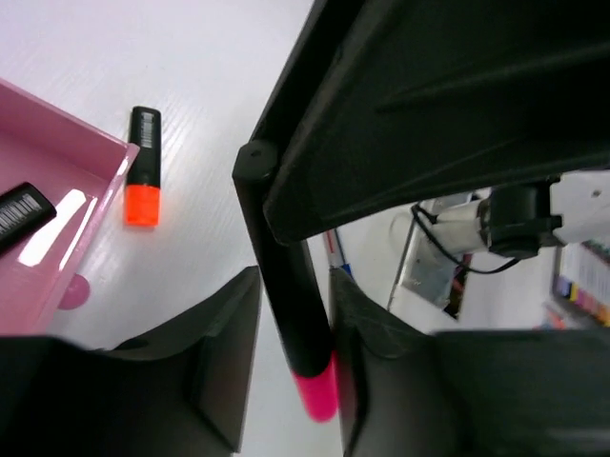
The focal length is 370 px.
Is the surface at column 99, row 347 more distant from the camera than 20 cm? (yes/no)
Yes.
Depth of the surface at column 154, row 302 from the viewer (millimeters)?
317 mm.
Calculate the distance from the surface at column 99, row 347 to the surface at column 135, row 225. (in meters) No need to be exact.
0.10 m.
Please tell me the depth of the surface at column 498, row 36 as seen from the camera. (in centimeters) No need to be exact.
7 cm.
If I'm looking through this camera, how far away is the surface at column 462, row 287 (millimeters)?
537 mm.
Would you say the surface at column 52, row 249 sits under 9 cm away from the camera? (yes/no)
No.
